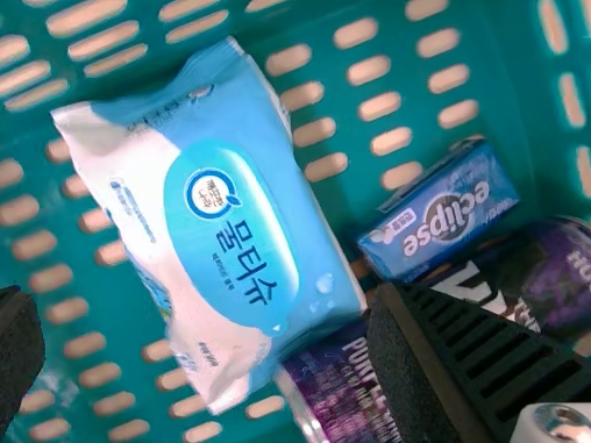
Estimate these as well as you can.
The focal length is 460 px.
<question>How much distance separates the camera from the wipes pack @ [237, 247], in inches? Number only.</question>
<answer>7.1</answer>
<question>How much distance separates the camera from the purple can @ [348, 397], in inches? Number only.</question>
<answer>7.2</answer>
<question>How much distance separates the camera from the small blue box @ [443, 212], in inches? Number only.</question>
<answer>8.2</answer>
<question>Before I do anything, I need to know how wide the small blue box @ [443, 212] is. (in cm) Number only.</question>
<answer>3.8</answer>
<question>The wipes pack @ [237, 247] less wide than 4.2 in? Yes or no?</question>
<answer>Yes.</answer>
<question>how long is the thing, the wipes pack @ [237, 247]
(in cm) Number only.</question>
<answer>12.5</answer>
